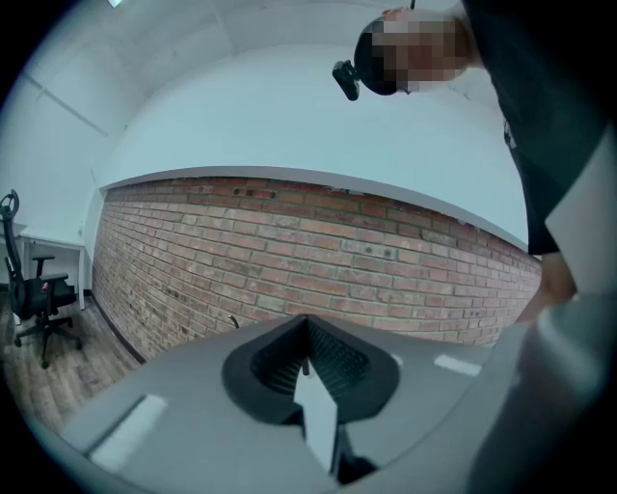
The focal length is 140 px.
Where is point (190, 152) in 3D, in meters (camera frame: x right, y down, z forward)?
(-0.580, -0.464, 0.537)

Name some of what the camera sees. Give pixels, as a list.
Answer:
- office chair [38, 288]

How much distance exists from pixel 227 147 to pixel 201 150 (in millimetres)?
162

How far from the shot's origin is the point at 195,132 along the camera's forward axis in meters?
0.56

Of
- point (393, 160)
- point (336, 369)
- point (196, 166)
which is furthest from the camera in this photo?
point (196, 166)

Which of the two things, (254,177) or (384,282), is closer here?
(384,282)

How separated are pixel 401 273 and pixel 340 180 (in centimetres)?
44.5

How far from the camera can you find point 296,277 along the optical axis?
0.57m

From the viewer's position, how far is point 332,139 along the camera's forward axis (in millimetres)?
485

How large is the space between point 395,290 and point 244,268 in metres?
0.64

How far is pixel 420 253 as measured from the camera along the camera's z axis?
54.2cm

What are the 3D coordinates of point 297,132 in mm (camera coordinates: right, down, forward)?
(-39, -455, 499)

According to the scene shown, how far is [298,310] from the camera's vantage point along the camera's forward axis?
1.801 feet

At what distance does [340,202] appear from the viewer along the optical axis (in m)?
0.59

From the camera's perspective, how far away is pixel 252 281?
0.58 m

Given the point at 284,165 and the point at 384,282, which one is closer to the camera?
the point at 284,165

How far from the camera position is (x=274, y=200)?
61.7 cm

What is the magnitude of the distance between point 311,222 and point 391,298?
1.495ft
